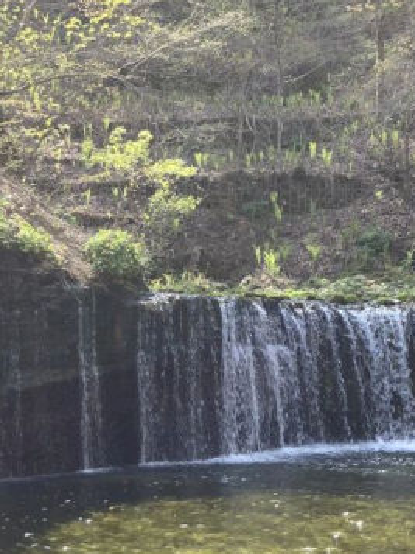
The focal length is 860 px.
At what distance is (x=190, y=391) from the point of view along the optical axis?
12.3 m

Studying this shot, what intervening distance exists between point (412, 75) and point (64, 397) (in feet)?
37.4

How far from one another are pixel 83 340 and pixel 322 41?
13682 millimetres

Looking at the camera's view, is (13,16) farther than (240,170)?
No

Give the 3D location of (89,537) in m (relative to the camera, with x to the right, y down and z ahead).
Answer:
(-1.01, 2.23, 7.41)

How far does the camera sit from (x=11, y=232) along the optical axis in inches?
438

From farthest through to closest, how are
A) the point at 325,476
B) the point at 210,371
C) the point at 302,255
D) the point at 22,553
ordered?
the point at 302,255 → the point at 210,371 → the point at 325,476 → the point at 22,553

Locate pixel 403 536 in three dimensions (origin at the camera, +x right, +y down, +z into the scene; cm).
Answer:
(163, 215, 730)

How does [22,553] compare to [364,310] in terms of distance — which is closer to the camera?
[22,553]

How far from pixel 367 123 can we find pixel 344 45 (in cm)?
251

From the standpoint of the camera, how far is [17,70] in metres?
14.0

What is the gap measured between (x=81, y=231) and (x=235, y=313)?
326cm

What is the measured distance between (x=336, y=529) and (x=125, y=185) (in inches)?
511

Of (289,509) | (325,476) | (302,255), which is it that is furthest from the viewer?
(302,255)

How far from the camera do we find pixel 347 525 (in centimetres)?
768

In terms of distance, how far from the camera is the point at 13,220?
455 inches

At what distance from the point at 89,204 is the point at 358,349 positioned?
23.7 ft

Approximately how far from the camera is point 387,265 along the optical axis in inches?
706

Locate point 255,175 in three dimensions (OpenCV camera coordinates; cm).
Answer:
(115, -245, 2071)

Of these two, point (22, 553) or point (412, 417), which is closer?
point (22, 553)

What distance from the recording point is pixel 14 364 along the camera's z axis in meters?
10.9

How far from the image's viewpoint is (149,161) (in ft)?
61.1

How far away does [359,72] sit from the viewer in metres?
22.6
